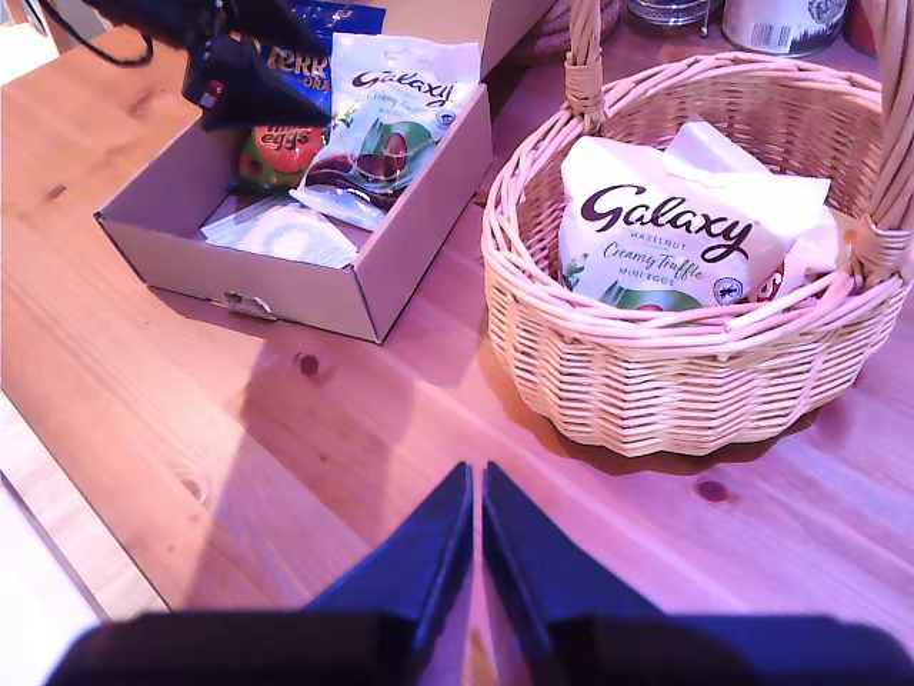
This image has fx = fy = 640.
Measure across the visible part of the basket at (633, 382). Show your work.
True span ≈ 21.4 cm
Edge pixels: (698, 57), (698, 455)
Apparent span = 455 - 57 = 398 px
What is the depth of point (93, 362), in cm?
43.6
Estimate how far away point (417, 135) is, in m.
0.462
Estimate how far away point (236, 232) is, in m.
0.493
